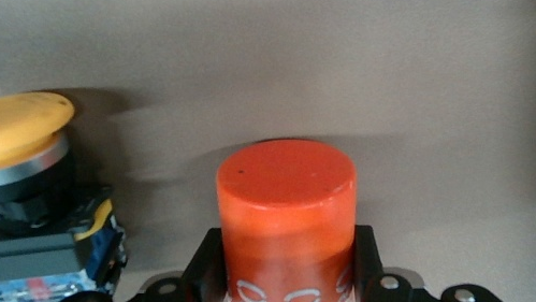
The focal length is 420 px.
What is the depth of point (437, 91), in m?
0.162
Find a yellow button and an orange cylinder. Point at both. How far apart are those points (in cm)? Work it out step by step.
Yellow button: at (14, 127), depth ≈ 12.0 cm
Orange cylinder: at (286, 189), depth ≈ 12.3 cm
Offset in the image plane ≈ 8.1 cm
Depth offset = 12.3 − 12.0 = 0.3 cm
Total distance = √(offset in the image plane² + depth offset²) = √(8.1² + 0.3²) = 8.1 cm
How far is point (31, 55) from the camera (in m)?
0.140
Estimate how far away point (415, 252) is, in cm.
18.6
